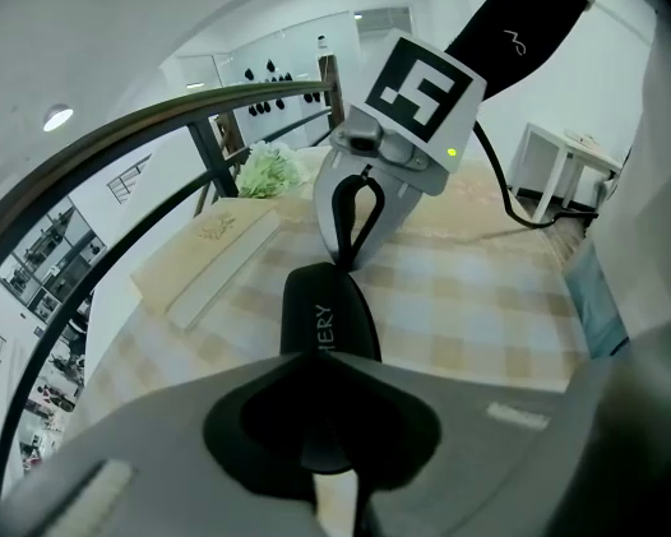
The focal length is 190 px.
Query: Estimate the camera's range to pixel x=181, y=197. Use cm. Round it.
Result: Close to 39 centimeters.
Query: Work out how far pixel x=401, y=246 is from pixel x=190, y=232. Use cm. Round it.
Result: approx 31 centimeters
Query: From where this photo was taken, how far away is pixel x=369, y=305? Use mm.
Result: It's 193 millimeters away.
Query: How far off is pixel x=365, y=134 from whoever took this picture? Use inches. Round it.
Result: 5 inches.
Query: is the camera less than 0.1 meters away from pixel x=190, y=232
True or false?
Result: false
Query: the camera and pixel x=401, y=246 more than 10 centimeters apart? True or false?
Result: true
